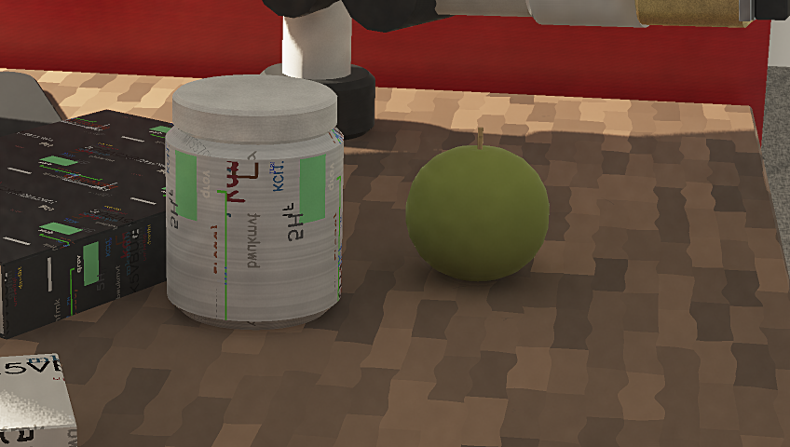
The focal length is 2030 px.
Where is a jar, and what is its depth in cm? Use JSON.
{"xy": [253, 201], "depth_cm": 85.6}
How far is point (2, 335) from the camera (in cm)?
86.1
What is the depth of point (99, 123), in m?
1.083
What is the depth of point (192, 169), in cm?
86.1
